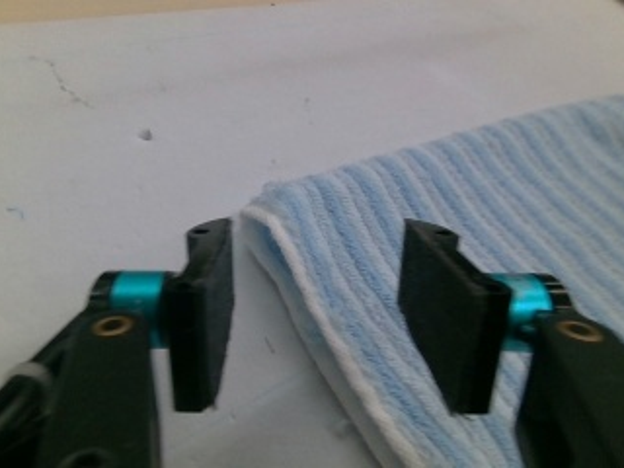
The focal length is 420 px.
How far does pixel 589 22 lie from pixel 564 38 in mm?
65

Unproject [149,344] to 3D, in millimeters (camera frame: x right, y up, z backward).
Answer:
(-24, -16, -61)

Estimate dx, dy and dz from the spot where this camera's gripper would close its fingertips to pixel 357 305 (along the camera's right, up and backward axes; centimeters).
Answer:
(1.6, -1.8, -3.9)

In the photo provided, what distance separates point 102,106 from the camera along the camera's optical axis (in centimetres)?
17.6

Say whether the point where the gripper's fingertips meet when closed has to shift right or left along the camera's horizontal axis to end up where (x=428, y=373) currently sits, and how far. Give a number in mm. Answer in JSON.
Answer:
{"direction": "right", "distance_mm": 38}

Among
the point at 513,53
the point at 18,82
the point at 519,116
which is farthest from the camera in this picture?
the point at 513,53

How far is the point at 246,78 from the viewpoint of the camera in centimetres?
21.6

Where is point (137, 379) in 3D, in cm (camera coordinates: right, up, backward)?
(-2.3, -1.9, -5.3)

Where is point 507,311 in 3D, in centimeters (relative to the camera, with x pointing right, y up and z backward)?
(3.3, -1.3, -7.5)

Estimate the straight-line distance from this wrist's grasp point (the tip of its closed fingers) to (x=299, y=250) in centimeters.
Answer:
3.6

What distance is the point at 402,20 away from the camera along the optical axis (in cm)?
30.5

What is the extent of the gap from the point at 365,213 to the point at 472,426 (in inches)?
3.33

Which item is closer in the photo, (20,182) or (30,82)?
(20,182)

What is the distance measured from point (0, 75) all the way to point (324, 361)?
0.590 ft

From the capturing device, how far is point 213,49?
223 mm

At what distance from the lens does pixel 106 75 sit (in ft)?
0.62

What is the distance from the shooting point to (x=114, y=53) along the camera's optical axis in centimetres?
20.0

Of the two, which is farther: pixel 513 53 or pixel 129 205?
pixel 513 53

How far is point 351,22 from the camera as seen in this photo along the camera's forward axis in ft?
0.93

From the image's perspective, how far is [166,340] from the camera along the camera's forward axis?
0.07 metres

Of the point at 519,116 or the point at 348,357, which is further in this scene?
the point at 519,116

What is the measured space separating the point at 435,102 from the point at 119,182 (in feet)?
0.60

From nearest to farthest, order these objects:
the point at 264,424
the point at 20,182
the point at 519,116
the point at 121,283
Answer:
the point at 121,283 → the point at 264,424 → the point at 20,182 → the point at 519,116

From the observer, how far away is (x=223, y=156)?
0.583ft

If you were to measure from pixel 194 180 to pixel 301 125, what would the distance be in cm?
6.4

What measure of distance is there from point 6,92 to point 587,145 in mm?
308

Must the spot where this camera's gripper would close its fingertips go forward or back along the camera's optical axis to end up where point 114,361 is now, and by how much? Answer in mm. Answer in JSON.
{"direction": "back", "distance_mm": 58}
